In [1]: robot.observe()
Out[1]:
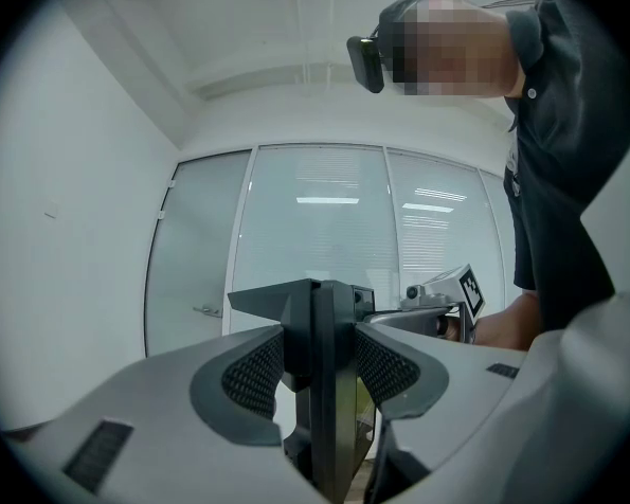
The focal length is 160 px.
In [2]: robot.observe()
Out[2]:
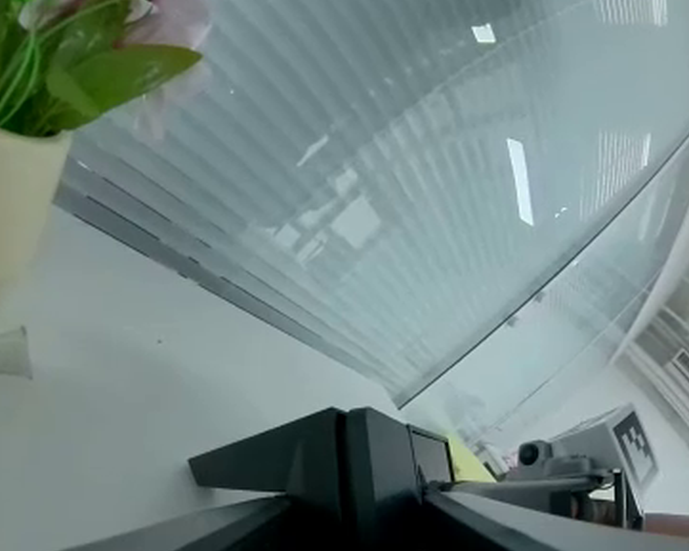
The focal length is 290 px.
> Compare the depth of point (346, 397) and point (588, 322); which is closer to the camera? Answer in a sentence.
Between point (346, 397) and point (588, 322), the one more in the foreground is point (346, 397).
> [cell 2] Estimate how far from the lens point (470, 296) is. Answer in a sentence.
The camera is separated from point (470, 296) by 55.2cm.
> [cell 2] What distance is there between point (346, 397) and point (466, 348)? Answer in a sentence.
Going straight from point (346, 397) to point (466, 348) covers 38.8cm.
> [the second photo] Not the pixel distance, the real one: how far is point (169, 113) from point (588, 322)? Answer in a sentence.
The distance separating point (169, 113) and point (588, 322) is roughly 152.9cm.
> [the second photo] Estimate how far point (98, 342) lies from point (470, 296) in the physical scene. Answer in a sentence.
The distance separating point (470, 296) and point (98, 342) is roughly 57.3cm.
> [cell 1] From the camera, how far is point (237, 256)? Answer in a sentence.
Seen from the camera, point (237, 256) lies at a depth of 99.1cm.
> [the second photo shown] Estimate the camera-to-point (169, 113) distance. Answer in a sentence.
Along the camera's viewing axis, point (169, 113) is 23.5cm out.
